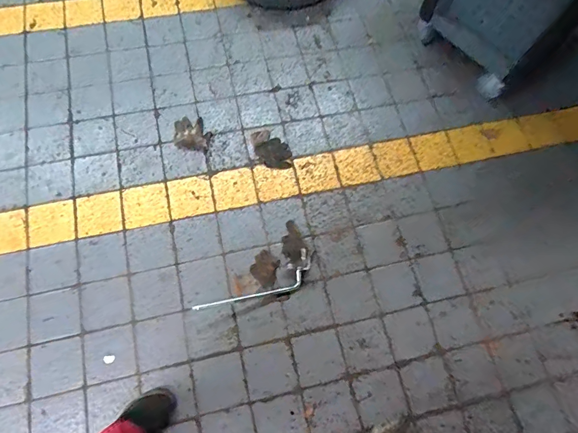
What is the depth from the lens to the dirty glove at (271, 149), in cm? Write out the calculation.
Edges: (250, 135), (291, 166)
Actual size parallel to the image plane ≈ 19.3 cm
Apparent size = √((291 − 250)² + (166 − 135)²) = 51 px
Focal length ≈ 380 px
Distance from the camera = focal length × actual size ÷ apparent size = 380 × 19.3 ÷ 51 = 143.8 cm
